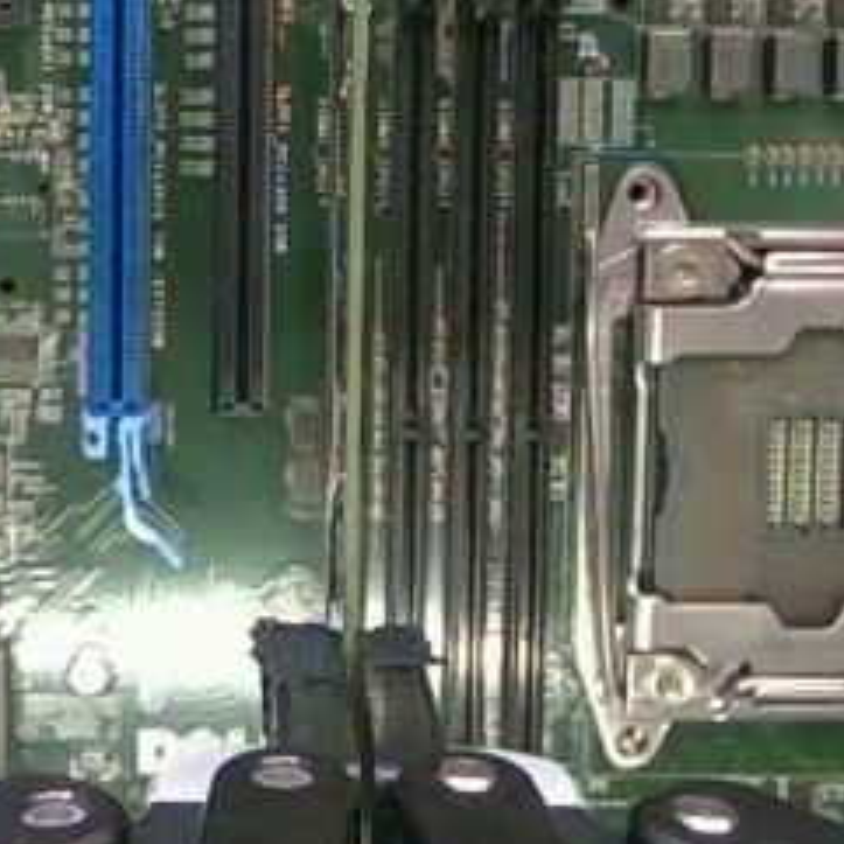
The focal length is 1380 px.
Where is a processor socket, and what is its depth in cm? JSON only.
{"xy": [807, 481], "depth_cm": 23.2}
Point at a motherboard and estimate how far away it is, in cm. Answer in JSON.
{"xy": [450, 117], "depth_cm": 23.0}
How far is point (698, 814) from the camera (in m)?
0.100
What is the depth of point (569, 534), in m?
0.234
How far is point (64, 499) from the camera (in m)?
0.235
